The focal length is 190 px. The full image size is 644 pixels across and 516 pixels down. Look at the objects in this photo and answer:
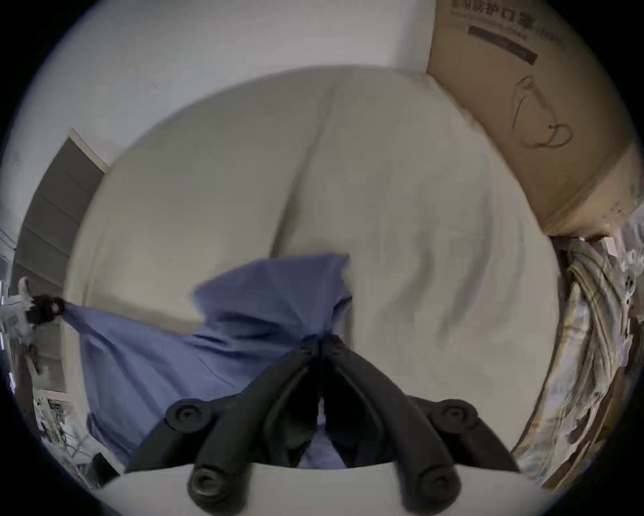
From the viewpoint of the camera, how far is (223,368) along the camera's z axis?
0.463 ft

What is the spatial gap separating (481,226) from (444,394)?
0.579 feet

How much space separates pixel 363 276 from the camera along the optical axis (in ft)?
0.530

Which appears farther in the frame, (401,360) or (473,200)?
(473,200)

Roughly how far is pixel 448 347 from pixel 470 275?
0.236 ft

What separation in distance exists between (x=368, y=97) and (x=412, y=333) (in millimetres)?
384

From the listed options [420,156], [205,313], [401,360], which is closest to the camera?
[401,360]

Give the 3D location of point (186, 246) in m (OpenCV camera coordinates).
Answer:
(-0.166, -0.015, 0.196)

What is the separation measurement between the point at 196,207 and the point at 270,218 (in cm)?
12.1

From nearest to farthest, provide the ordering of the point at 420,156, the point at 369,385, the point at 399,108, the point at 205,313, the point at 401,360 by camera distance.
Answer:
the point at 369,385, the point at 401,360, the point at 205,313, the point at 420,156, the point at 399,108

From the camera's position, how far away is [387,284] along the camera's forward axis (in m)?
0.157

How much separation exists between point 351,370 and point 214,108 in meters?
0.601

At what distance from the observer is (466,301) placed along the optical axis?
141 millimetres

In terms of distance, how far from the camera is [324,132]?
23.2 centimetres

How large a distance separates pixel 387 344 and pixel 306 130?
287 mm

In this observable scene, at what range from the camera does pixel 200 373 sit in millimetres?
150

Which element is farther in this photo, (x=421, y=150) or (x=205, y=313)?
(x=421, y=150)

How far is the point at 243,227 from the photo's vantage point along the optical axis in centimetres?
19.2

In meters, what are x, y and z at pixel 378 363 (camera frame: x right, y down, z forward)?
(0.046, 0.086, 0.136)

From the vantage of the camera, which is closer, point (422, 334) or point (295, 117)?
point (422, 334)

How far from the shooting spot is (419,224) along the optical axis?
0.171m

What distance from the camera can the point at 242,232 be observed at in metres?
0.190

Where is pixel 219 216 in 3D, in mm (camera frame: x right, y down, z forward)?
(-121, -49, 202)
